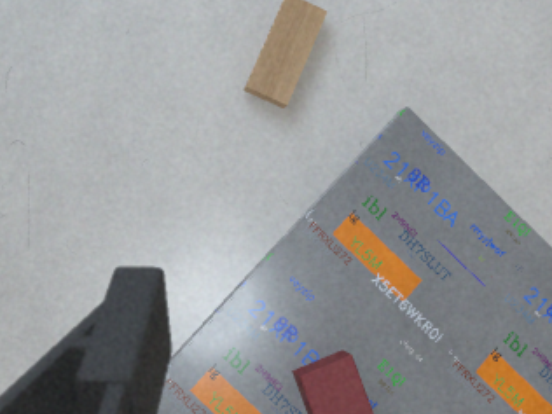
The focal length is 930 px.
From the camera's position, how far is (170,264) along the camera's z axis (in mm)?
448

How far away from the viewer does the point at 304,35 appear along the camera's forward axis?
1.482 ft

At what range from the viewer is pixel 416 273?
0.451 m

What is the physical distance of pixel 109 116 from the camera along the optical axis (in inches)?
17.59
